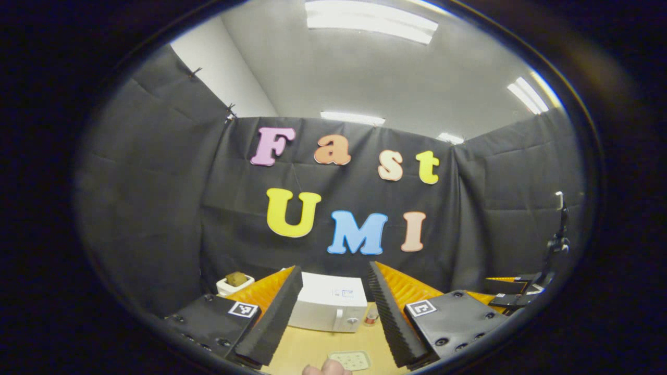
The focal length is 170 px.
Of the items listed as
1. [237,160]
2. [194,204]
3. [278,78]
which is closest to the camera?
[194,204]

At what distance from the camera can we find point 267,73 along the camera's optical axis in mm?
1793

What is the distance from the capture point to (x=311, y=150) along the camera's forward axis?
3.949 ft

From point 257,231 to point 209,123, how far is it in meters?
1.044

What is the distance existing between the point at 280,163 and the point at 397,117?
2585mm

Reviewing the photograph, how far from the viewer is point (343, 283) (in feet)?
2.353

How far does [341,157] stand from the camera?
120.0 cm

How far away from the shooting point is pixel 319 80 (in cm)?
200.8

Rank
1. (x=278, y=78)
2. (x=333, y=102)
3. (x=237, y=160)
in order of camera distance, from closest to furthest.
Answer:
(x=237, y=160) < (x=278, y=78) < (x=333, y=102)

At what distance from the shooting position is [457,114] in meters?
2.020

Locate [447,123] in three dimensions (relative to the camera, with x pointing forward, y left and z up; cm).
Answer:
(235.9, -219.8, 145.2)

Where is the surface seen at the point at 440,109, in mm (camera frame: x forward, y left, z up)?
(2082, -1853, 1571)

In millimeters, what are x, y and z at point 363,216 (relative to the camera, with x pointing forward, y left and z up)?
(1086, -206, -200)

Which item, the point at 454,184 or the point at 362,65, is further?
the point at 362,65

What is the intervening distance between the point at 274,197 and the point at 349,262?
700mm

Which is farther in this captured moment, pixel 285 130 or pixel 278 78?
pixel 278 78

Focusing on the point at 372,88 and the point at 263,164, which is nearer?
the point at 263,164

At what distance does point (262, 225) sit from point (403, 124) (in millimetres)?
3149

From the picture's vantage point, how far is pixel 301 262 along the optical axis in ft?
3.274

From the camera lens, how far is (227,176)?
40.82 inches

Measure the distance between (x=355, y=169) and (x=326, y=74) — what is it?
1.872 m

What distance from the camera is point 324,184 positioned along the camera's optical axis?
3.715 feet

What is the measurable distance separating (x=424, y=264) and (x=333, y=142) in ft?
4.213
